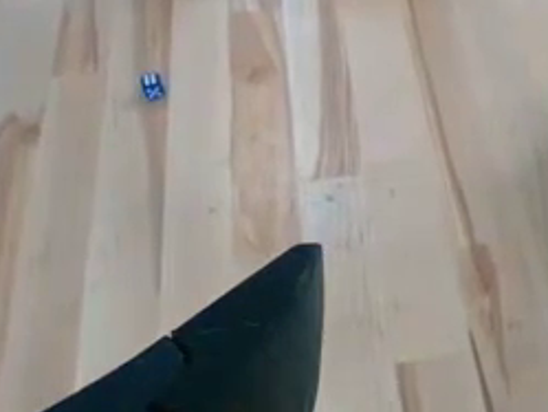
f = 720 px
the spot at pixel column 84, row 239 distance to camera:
479 mm
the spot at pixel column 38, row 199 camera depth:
503 mm
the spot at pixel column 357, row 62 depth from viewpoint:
517 mm
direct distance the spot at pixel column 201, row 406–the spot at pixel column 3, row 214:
468 mm
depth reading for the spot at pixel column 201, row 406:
64 mm
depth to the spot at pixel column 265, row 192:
471 mm
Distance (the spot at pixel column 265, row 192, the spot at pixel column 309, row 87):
93 mm
